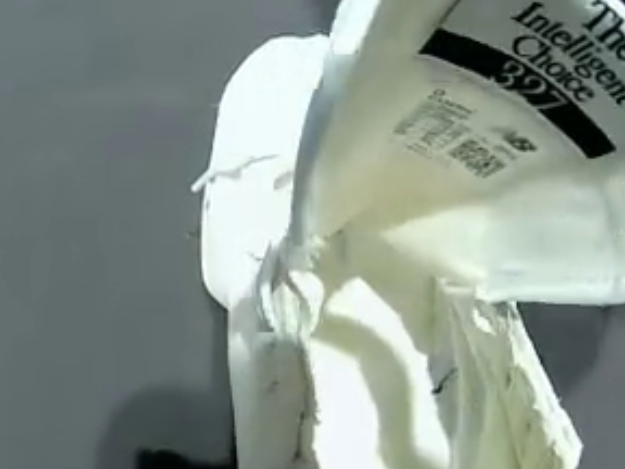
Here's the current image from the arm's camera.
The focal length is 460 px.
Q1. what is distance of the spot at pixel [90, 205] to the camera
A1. Roughly 21.0 cm

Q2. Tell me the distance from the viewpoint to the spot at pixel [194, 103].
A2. Roughly 23.8 cm

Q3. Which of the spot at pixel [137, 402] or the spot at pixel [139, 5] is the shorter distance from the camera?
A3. The spot at pixel [137, 402]

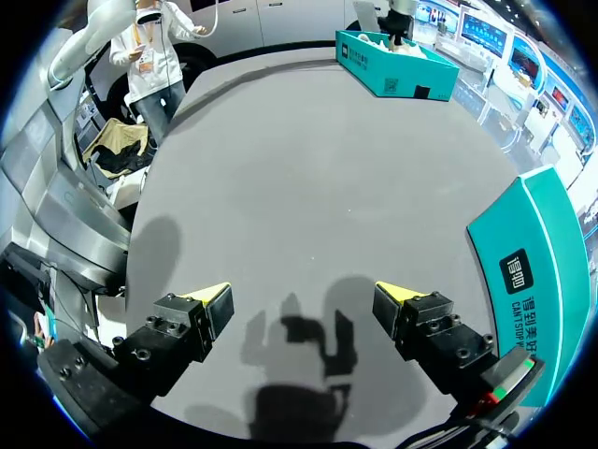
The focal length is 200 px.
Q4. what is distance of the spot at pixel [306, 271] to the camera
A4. Roughly 24.6 cm

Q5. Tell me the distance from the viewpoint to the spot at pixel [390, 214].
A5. Roughly 27.4 cm

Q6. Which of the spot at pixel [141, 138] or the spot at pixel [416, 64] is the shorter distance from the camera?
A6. The spot at pixel [416, 64]

